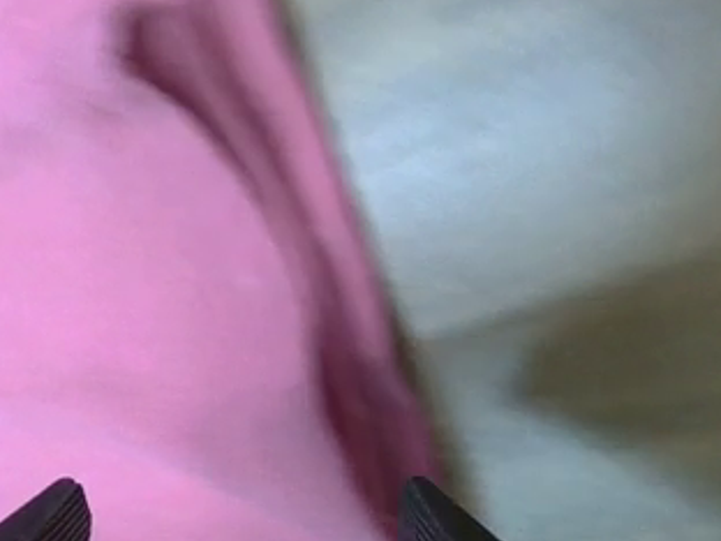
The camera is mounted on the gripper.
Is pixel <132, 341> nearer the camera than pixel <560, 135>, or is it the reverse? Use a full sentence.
For pixel <132, 341> versus pixel <560, 135>, closer to the camera is pixel <560, 135>.
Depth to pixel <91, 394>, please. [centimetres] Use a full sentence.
Judging by eye, pixel <91, 394> is 21.7cm from the camera.
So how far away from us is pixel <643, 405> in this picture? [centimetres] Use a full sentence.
Measured from the camera, pixel <643, 405> is 15.5cm away.
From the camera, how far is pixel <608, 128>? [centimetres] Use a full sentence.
Seen from the camera, pixel <608, 128> lies at a depth of 14.9cm.
